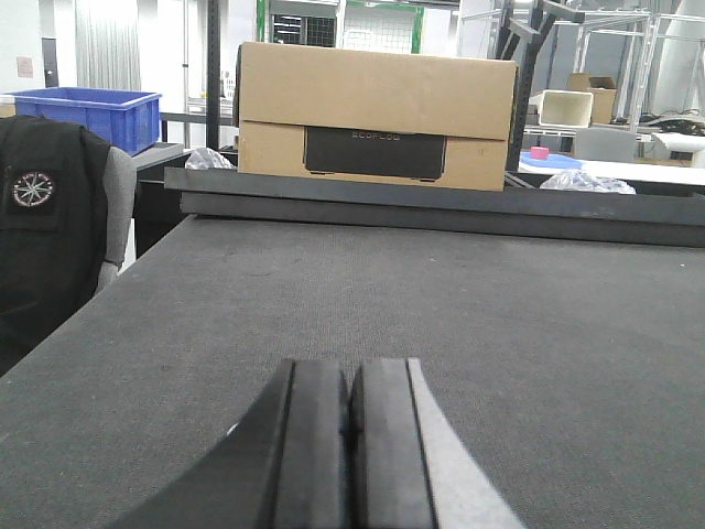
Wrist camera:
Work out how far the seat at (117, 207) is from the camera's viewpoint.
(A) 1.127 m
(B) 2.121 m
(A)

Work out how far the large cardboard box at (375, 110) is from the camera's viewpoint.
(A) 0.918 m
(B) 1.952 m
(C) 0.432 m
(A)

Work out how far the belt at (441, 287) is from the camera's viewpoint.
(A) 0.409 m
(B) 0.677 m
(B)

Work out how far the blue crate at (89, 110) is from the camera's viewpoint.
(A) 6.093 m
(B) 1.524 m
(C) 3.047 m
(B)

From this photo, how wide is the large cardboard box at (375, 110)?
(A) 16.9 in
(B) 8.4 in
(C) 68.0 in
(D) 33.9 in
(B)

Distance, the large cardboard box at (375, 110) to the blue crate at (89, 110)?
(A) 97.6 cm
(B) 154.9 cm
(A)

